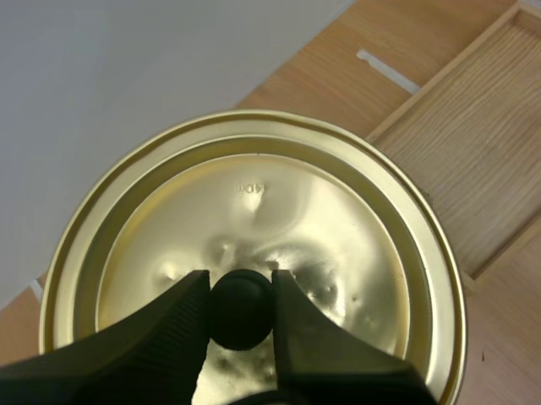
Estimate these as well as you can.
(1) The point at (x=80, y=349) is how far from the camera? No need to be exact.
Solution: About 7 cm
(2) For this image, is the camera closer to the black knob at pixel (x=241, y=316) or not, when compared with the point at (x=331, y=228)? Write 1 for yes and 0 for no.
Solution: 1
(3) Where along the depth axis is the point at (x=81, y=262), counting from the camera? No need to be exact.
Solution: About 14 cm
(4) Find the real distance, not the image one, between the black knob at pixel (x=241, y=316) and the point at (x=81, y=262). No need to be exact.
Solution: About 8 cm
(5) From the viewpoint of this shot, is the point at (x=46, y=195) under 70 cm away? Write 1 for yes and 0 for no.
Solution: 1
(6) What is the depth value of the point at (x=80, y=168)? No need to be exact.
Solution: About 40 cm
